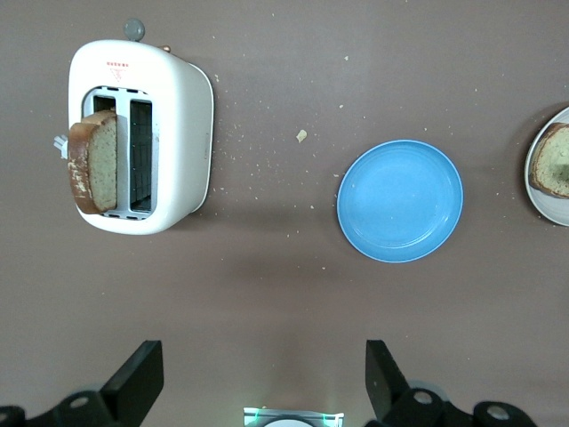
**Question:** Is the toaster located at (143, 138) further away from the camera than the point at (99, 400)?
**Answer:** yes

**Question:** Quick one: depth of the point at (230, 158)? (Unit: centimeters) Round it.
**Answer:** 55 centimeters or so.

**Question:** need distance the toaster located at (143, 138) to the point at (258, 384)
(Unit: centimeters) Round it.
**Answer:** ~50 centimeters

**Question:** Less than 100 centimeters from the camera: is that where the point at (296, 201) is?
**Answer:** yes

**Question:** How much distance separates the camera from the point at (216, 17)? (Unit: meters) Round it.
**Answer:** It's roughly 0.50 meters from the lens.

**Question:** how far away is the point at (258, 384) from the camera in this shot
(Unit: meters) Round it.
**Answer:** The depth is 0.66 meters.

